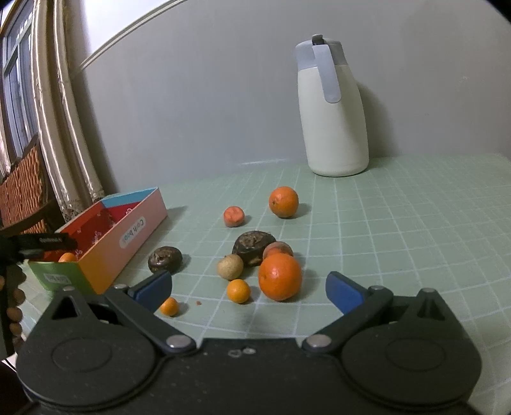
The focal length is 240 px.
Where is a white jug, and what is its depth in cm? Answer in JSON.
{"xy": [329, 95], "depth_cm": 31.9}
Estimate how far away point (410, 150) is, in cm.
46.0
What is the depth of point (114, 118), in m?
0.678
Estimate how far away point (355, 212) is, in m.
0.302
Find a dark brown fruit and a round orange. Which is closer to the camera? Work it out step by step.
Dark brown fruit: pixel (251, 244), depth ≈ 24.4 cm
Round orange: pixel (279, 271), depth ≈ 18.6 cm
Comparison: 18.6 < 24.4
Answer: round orange
